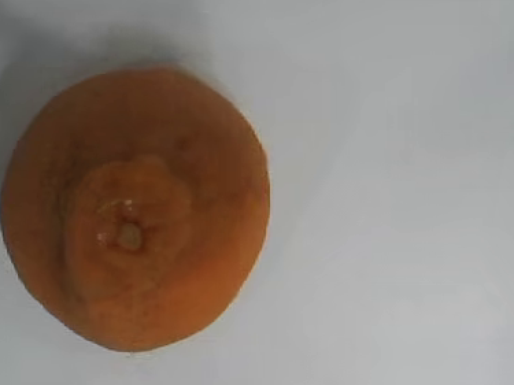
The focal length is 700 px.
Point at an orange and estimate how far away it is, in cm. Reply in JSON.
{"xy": [136, 192], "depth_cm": 18.0}
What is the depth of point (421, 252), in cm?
24.5
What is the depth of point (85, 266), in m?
0.187
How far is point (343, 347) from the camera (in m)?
0.251
